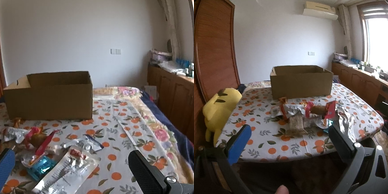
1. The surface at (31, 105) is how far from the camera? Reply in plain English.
In camera coordinates, the surface at (31, 105) has a depth of 41.0 cm.
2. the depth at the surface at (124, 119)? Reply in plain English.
The distance from the camera to the surface at (124, 119) comes out to 46.2 cm.
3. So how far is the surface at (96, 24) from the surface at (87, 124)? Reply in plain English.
The 3D distance between the surface at (96, 24) and the surface at (87, 124) comes to 199.5 cm.
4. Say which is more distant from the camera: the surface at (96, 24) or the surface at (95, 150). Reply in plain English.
Comparing how far the surface at (96, 24) and the surface at (95, 150) are from the camera, the farther is the surface at (96, 24).
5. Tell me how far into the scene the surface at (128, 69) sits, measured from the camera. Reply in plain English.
The surface at (128, 69) has a depth from the camera of 228.1 cm.
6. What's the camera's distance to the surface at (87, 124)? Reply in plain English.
Seen from the camera, the surface at (87, 124) lies at a depth of 42.9 cm.
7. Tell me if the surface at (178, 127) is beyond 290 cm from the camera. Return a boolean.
False
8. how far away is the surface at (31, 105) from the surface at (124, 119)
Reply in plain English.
The 3D distance between the surface at (124, 119) and the surface at (31, 105) comes to 31.5 cm.
